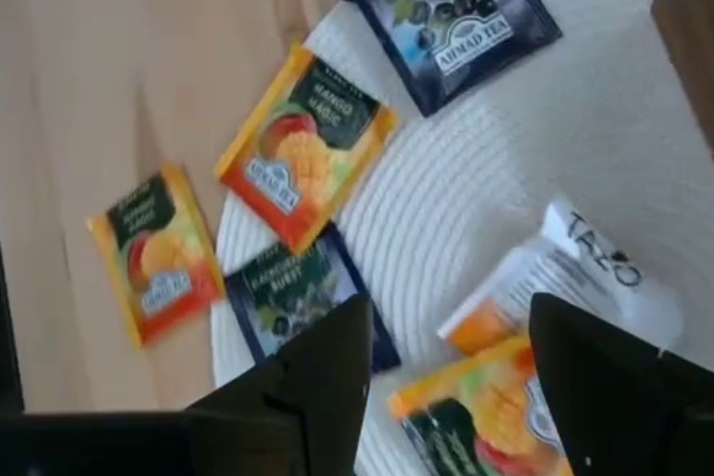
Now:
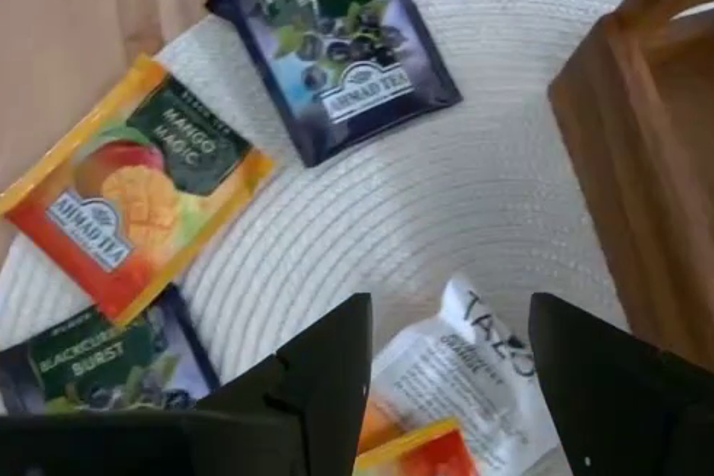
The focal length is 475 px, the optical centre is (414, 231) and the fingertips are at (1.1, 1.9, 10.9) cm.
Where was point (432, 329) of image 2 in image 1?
[538, 247]
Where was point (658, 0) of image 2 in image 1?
out of view
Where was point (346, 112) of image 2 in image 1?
[455, 64]
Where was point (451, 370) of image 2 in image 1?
[557, 282]
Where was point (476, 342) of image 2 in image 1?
[580, 257]
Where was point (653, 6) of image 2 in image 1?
out of view
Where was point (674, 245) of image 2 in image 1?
out of view
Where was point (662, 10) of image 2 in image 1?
out of view
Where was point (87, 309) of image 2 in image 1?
[276, 243]
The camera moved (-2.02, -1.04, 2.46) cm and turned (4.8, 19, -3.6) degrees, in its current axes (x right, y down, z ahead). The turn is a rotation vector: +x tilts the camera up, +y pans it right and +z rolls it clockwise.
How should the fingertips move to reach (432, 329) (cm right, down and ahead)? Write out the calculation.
Match in image 1: (538, 247)
Lens distortion: small
Corrected for the turn = (538, 247) rotated by (-4.8, -19, 3.6) degrees = (376, 289)
Parallax in x = 376 - 432 = -56 px
Pixels from centre = 376 - 414 = -38 px
Depth = (focal length * move right - pixels from centre * move ahead) / parallax = (475 * (-2.02) - (-38) * 2.46) / (-56) = (-959.5 - (-93.48)) / (-56) = -866.02 / (-56) = 15.5 cm
Right of the camera = (x - centre x) * depth / focal length = (432 - 414) * 15.5 / 475 = 0.6 cm
Down from the camera = (y - centre y) * depth / focal length = (329 - 231) * 15.5 / 475 = 3.2 cm
From the fingertips = (right, down, depth) - fingertips = (0.6, 3.2, 15.5) - (1.1, 1.9, 10.9) = (-0.5, 1.3, 4.6) cm
If I closed now, would that point be between the fingertips? no
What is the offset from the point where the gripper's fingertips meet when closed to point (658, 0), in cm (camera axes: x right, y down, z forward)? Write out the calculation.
Match in image 1: out of view, so can't triangulate
Estimated depth ~ 12.2 cm
Right of the camera = (x - centre x) * depth / focal length = (658 - 414) * 12.2 / 475 = 6.3 cm
Down from the camera = (y - centre y) * depth / focal length = (0 - 231) * 12.2 / 475 = -5.9 cm
From the fingertips = (right, down, depth) - fingertips = (6.3, -5.9, 12.2) - (1.1, 1.9, 10.9) = (5.2, -7.8, 1.3) cm
If I closed now, would that point be between the fingertips? no
